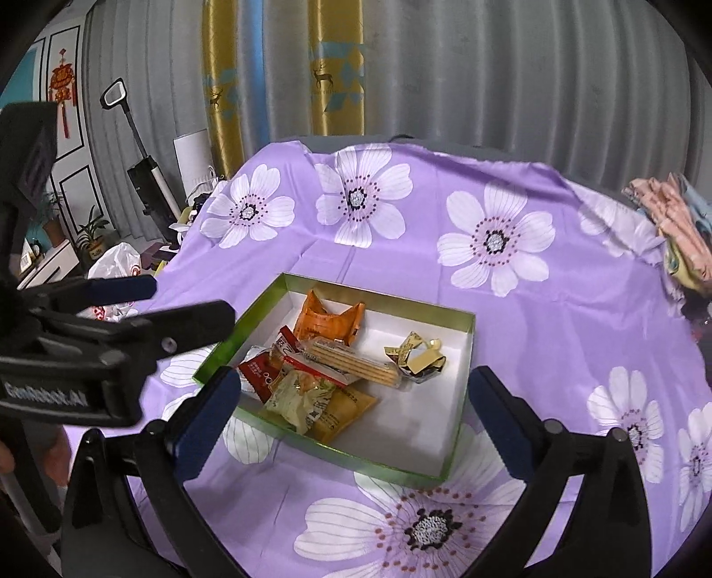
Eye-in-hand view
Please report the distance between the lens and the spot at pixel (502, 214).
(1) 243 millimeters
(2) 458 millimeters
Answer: (2) 458 millimeters
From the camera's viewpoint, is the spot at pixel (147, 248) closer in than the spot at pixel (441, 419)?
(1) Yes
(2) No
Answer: (2) No
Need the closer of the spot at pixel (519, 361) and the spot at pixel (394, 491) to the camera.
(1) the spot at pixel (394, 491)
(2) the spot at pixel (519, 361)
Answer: (1) the spot at pixel (394, 491)
